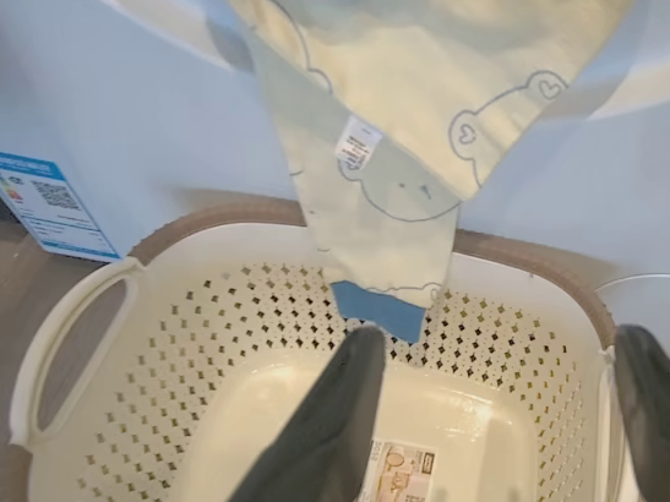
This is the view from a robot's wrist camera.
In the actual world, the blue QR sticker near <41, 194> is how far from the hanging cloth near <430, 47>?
0.338 m
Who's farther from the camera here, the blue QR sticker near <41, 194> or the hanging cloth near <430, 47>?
the blue QR sticker
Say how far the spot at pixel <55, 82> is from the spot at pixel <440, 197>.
0.220 m
